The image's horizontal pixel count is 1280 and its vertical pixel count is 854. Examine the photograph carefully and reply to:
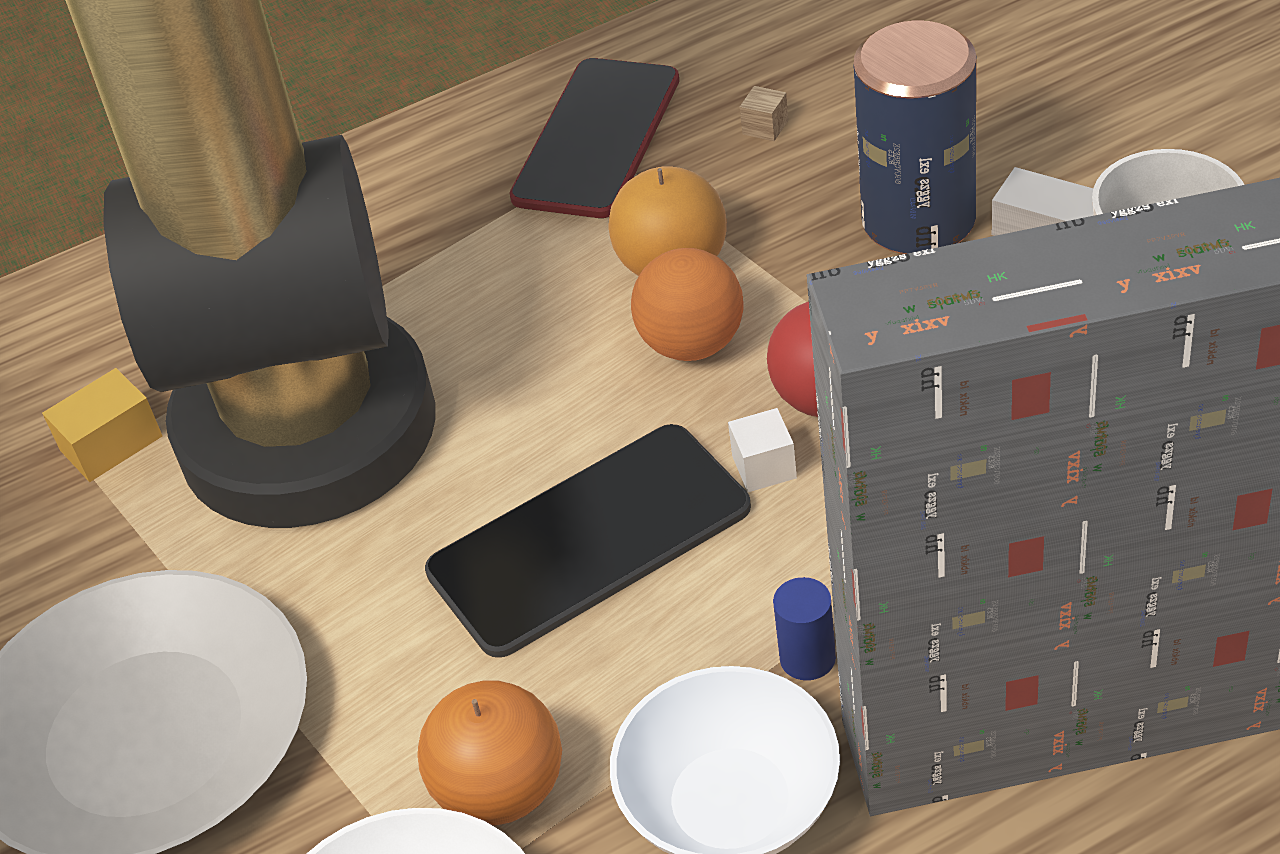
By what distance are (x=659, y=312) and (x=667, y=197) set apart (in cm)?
8.0

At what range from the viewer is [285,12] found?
266.6 centimetres

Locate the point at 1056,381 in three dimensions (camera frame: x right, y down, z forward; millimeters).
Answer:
(151, -16, 743)

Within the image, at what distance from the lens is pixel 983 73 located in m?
1.286

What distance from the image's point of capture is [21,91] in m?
2.615

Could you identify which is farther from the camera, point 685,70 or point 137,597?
point 685,70

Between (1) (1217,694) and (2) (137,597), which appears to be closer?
(1) (1217,694)

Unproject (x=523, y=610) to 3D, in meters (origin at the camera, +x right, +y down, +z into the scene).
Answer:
(-0.058, 0.092, 1.026)

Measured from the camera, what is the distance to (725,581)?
103.4 cm

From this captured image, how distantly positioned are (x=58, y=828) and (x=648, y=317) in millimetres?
399

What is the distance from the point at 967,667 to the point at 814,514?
0.687 ft

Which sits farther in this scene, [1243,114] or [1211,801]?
[1243,114]

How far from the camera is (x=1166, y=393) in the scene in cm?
75.8

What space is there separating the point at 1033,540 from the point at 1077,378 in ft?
0.291

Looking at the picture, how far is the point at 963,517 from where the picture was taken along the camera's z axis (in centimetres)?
79.0

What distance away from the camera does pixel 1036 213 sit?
1154mm

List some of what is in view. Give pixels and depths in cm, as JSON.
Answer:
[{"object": "plate", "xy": [143, 713], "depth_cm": 101.5}, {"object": "block", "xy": [764, 113], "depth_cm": 125.2}]

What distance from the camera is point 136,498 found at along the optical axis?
112.1cm
